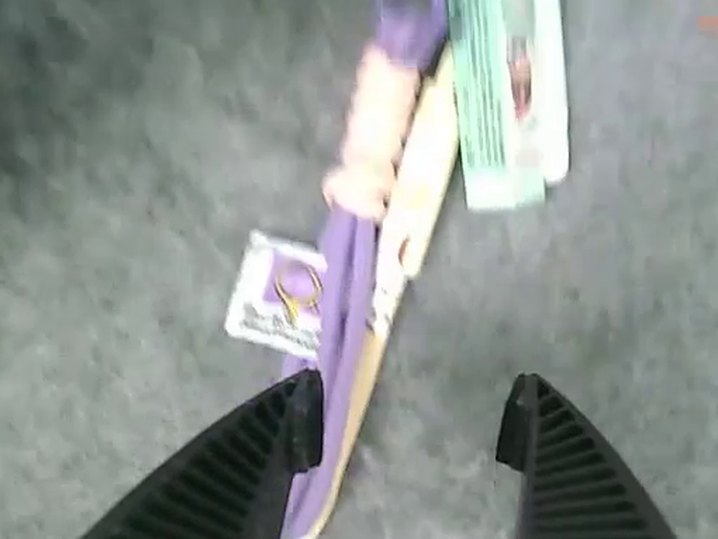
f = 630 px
1. What's the depth of the green packet at (x=508, y=75) in this frame?
(1) 15.4 cm (2) 23.9 cm
1
2. From the viewpoint of this shot, is the small tag at (x=273, y=296) under 10 cm away?
(1) Yes (2) No
2
3. Between the purple strap at (x=339, y=301) and the small tag at (x=273, y=296), how far is it, in centimetres?
1.9 cm.
4. Depth estimate for the purple strap at (x=339, y=301), please.
(1) 24.9 cm (2) 12.1 cm (3) 17.4 cm
3
